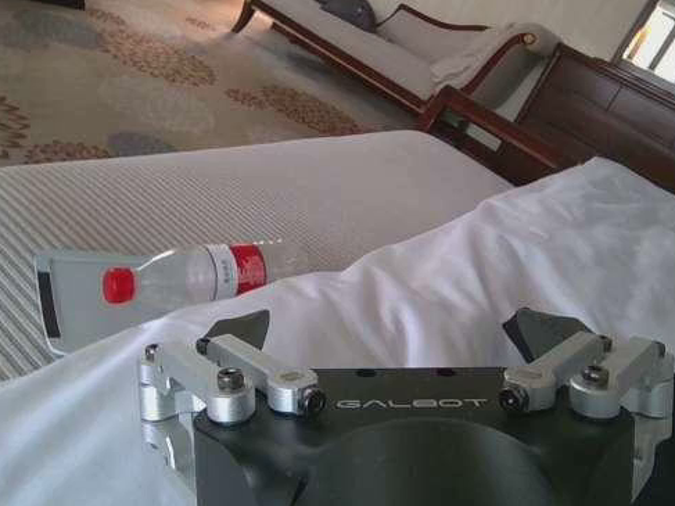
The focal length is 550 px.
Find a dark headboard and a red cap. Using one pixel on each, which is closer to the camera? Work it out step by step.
Dark headboard: pixel (589, 108), depth ~ 282.4 cm
Red cap: pixel (118, 284), depth ~ 47.0 cm
Compare the depths: 47.0 < 282.4
Closer: red cap
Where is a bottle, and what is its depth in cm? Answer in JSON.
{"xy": [183, 277], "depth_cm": 50.0}
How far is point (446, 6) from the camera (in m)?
3.56
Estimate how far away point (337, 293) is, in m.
0.36
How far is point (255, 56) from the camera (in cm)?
325.2
